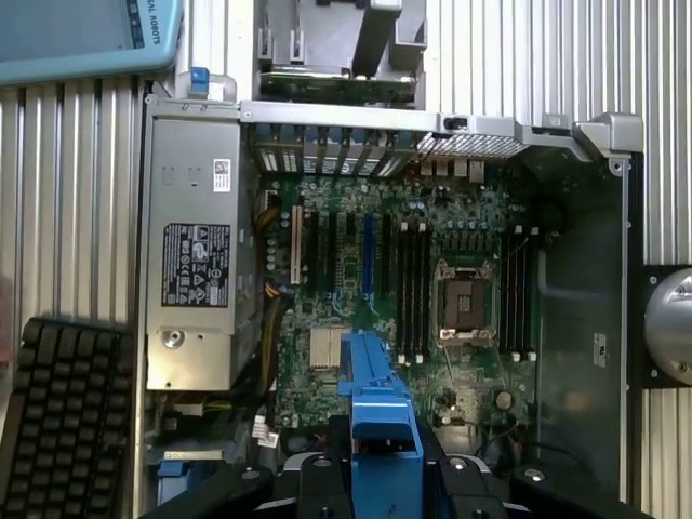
Query: How far does the camera sit from point (349, 158) in centimeters? Reply in plain English.
Result: The estimated depth of point (349, 158) from the camera is 41.8 centimeters.
Query: Verify: point (212, 335) has smaller depth from the camera than point (74, 362).
Result: yes
Query: depth of point (262, 318)
(in centimeters) Reply in plain English.
Result: Point (262, 318) sits 45.4 centimeters from the camera.
Query: What's the z-distance of point (145, 32) from the camera in centimeters? Reply in plain English.
Result: The estimated depth of point (145, 32) from the camera is 45.2 centimeters.
